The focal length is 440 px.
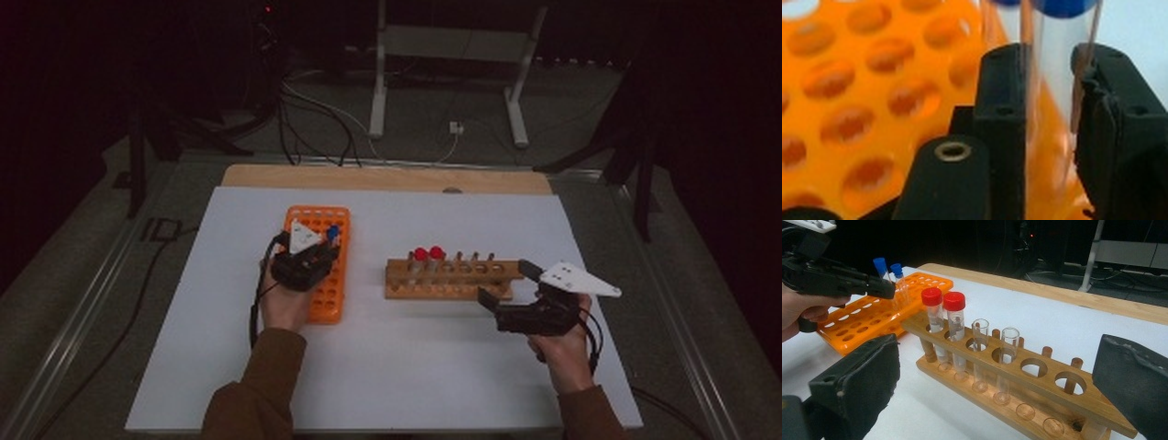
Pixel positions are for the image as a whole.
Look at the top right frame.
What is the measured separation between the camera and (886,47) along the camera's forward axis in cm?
16.5

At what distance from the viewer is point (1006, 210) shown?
85 mm

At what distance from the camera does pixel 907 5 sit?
18.0 centimetres

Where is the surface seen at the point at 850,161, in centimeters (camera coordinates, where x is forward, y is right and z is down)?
(13.7, -3.7, 1.5)

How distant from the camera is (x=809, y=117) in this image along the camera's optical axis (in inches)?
5.79

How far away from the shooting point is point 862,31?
0.561 feet

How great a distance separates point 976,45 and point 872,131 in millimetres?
49

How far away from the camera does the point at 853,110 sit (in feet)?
0.486

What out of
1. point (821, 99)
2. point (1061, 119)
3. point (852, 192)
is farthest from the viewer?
point (821, 99)

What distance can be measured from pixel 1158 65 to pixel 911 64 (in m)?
0.126

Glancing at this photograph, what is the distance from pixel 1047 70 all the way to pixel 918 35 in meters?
0.104

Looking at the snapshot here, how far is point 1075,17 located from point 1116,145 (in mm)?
26

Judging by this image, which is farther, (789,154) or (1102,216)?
(789,154)

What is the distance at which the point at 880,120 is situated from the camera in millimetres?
145

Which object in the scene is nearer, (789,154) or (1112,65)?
(1112,65)

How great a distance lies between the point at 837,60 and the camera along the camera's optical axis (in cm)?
16.1

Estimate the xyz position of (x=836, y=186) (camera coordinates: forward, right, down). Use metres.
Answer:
(0.132, -0.040, 0.022)
